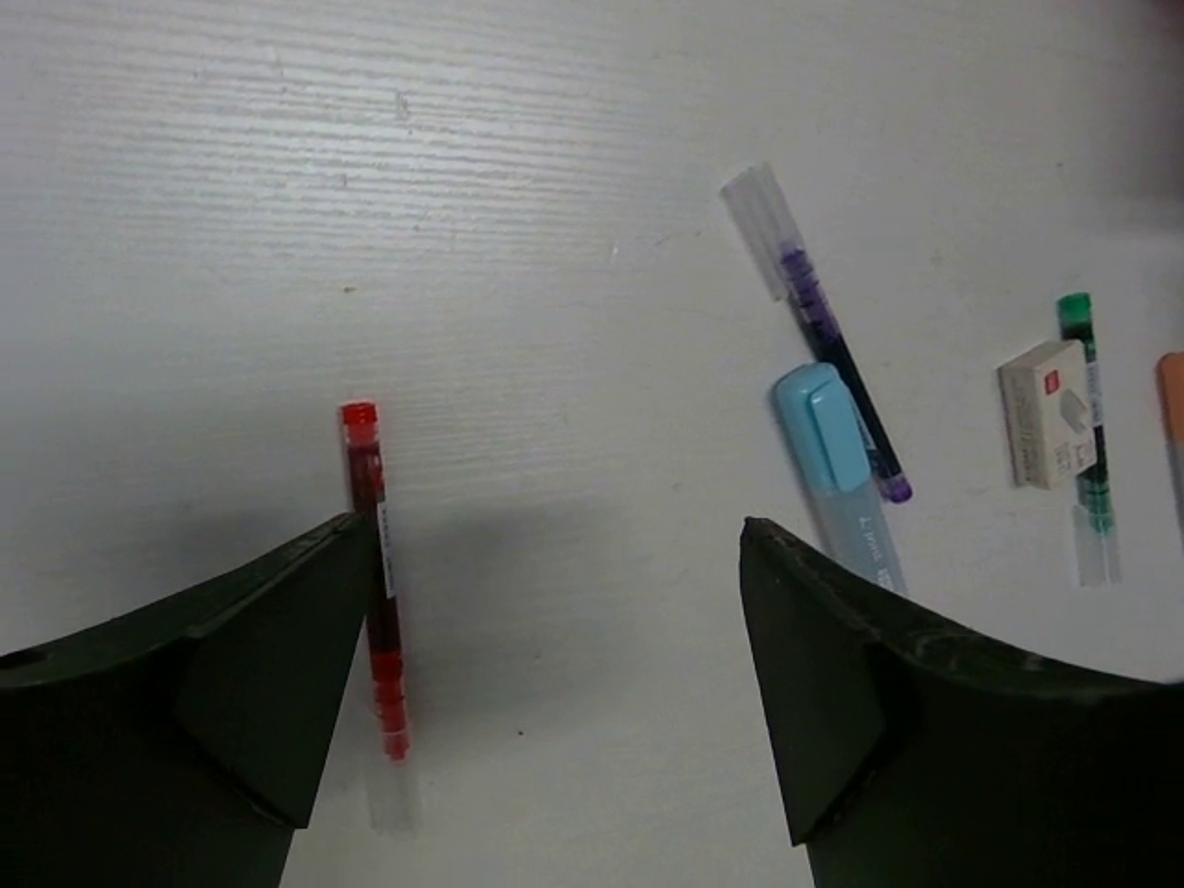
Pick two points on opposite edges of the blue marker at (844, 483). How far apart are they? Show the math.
Actual size ≈ 2.3 cm
Edges: (808, 495), (870, 475)
Size in pixels = √((870 - 808)² + (495 - 475)²) = 65 px
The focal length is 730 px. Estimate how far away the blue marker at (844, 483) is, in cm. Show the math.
Depth = focal length × actual size / size in pixels = 730 × 2.3 / 65 = 25.8 cm
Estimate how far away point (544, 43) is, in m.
0.208
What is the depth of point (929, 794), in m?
0.067
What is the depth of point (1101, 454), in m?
0.320
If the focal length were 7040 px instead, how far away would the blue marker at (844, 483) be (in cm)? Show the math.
Depth = focal length × actual size / size in pixels = 7040 × 2.3 / 65 = 249.1 cm
